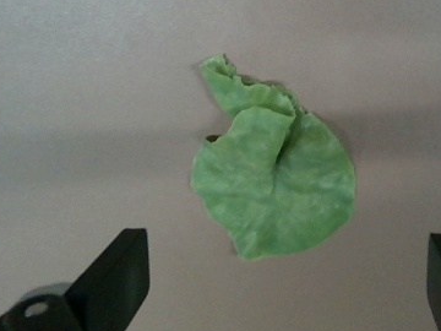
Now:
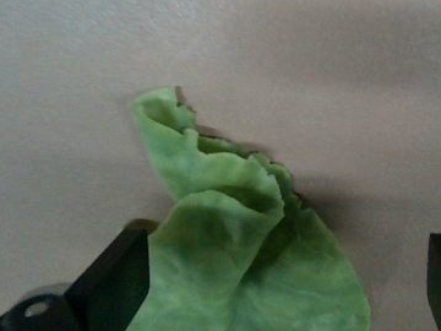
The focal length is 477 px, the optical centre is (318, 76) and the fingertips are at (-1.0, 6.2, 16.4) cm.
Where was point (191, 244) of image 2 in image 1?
[246, 139]
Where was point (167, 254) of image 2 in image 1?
[232, 148]
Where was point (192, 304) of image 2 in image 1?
[251, 177]
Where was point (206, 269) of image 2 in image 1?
[256, 152]
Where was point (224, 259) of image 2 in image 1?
[265, 146]
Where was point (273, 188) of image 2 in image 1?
[287, 103]
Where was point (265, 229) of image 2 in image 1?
[286, 126]
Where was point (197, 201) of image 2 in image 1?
[246, 114]
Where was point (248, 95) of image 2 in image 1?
[266, 52]
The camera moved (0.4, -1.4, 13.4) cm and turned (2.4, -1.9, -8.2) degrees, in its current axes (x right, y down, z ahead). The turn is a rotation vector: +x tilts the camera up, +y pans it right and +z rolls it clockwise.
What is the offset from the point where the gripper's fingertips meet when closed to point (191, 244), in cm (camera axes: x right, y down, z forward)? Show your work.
In image 1: (246, 139)
Lens distortion: small
Corrected for the turn = (246, 139) rotated by (-2.4, 1.9, 8.2) degrees = (252, 149)
Disparity in y = 149 − 244 = -95 px
Pixels from centre = 149 − 76 = 73 px
Depth = (focal length × move down − pixels from centre × move ahead) ÷ disparity = (477 × (-1.4) − 73 × 13.4) ÷ (-95) = (-667.8 − 978.2) ÷ (-95) = -1646 ÷ (-95) = 17.3 cm
Right of the camera = (x − centre x) × depth ÷ focal length = (191 − 318) × 17.3 ÷ 477 = -4.6 cm
Down from the camera = (y − centre y) × depth ÷ focal length = (244 − 76) × 17.3 ÷ 477 = 6.1 cm
Offset = (right, down, depth) − fingertips = (-4.6, 6.1, 17.3) − (-1.0, 6.2, 16.4) = (-3.6, -0.1, 0.9) cm
Would the fingertips close on that exact spot? maybe
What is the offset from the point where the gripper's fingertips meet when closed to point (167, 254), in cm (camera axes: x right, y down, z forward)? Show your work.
In image 1: (232, 148)
Lens distortion: small
Corrected for the turn = (232, 148) rotated by (-2.4, 1.9, 8.2) degrees = (237, 156)
Disparity in y = 156 − 254 = -98 px
Pixels from centre = 156 − 76 = 80 px
Depth = (focal length × move down − pixels from centre × move ahead) ÷ disparity = (477 × (-1.4) − 80 × 13.4) ÷ (-98) = (-667.8 − 1072) ÷ (-98) = -1739.8 ÷ (-98) = 17.8 cm
Right of the camera = (x − centre x) × depth ÷ focal length = (167 − 318) × 17.8 ÷ 477 = -5.6 cm
Down from the camera = (y − centre y) × depth ÷ focal length = (254 − 76) × 17.8 ÷ 477 = 6.6 cm
Offset = (right, down, depth) − fingertips = (-5.6, 6.6, 17.8) − (-1.0, 6.2, 16.4) = (-4.6, 0.4, 1.4) cm
Would the fingertips close on that exact spot? maybe
